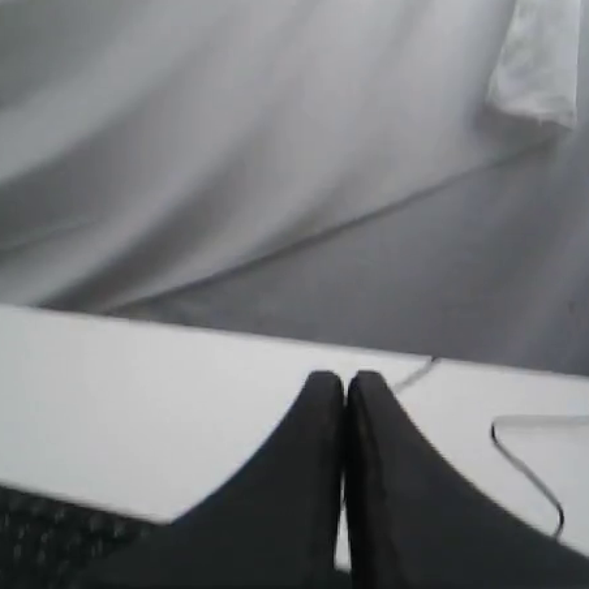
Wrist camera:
- gripper move toward the keyboard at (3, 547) (inches; count left and up and forward as positive): [8.2, -9.2, 8.8]
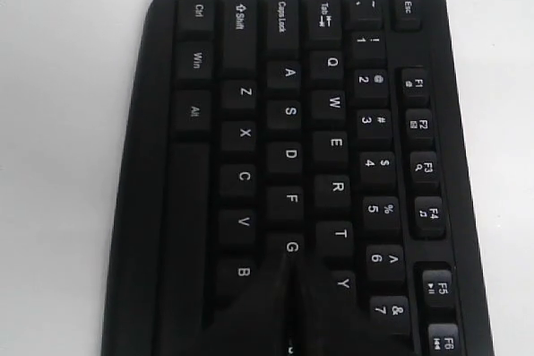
- gripper move toward the key at (239, 9) (inches; use signs: + is left and up and forward): [0.8, 3.0, 4.5]
